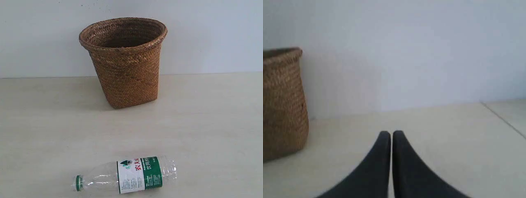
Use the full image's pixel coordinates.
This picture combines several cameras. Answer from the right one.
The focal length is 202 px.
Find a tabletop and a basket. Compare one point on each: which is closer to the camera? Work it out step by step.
Tabletop: at (505, 119), depth ≈ 62.5 cm
Basket: at (283, 103), depth ≈ 48.5 cm
Depths: 48.5 < 62.5
Closer to the camera: basket
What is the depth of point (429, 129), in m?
0.602
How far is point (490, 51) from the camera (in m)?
0.666
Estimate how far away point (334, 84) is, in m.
0.661
